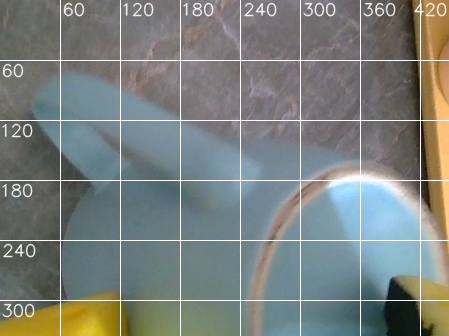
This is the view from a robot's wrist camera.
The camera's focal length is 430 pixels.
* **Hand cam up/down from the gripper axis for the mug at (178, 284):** up
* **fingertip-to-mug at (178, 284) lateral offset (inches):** left by 0.6
